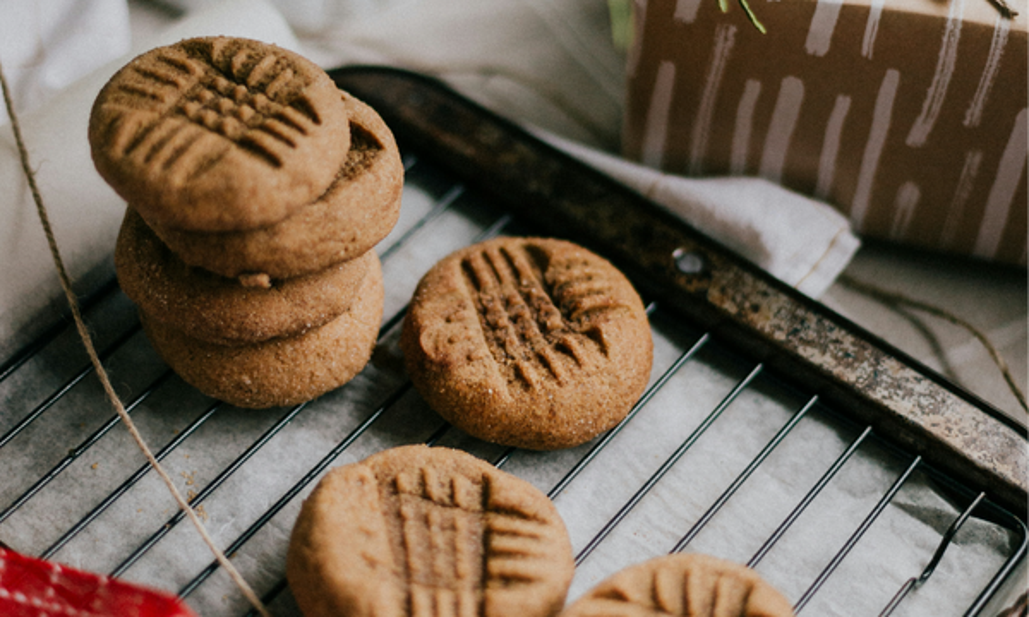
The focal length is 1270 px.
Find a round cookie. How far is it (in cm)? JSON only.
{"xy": [220, 134], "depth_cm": 25.3}
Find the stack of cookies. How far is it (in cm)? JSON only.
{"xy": [247, 216], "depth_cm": 24.6}
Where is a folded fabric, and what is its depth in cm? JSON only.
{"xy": [745, 218], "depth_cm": 34.7}
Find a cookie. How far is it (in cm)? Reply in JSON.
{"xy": [316, 221], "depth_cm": 25.7}
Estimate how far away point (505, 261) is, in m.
0.325
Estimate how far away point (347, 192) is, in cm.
26.0
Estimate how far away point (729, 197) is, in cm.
35.1
